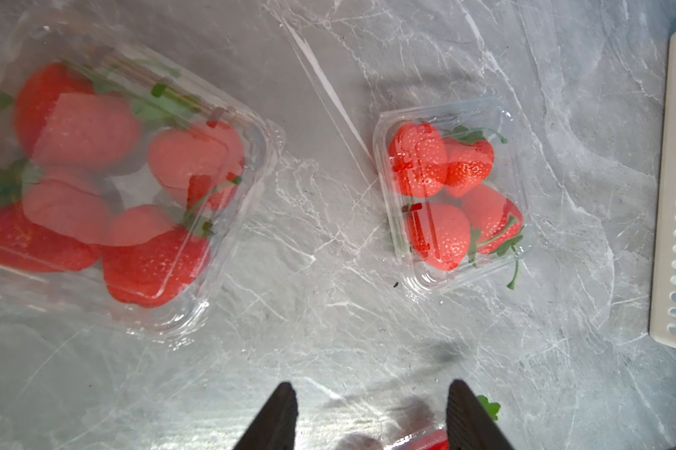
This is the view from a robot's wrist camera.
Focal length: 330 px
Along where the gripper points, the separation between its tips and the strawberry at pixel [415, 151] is 12.0 centimetres.
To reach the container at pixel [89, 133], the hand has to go left.
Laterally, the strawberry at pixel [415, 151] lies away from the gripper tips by 2.3 centimetres to the right.
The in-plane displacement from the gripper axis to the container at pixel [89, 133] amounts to 10.9 centimetres to the left and 5.6 centimetres up.
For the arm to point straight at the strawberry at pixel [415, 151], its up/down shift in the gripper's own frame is 3.2 centimetres up.
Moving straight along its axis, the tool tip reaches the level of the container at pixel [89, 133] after 6.3 centimetres.
